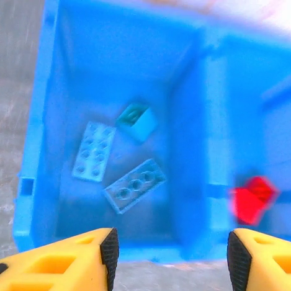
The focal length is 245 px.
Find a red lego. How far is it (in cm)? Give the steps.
Pixel: (253, 198)
Edge pixels: (239, 186), (263, 212)
Apparent span = √((263 - 239)² + (212 - 186)²) = 35 px
Actual span ≈ 4.4 cm
Distance = focal length · actual span / apparent span = 245 · 4.4 / 35 = 30.8 cm
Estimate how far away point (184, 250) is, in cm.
24.1
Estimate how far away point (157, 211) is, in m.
0.296
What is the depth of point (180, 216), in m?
0.264
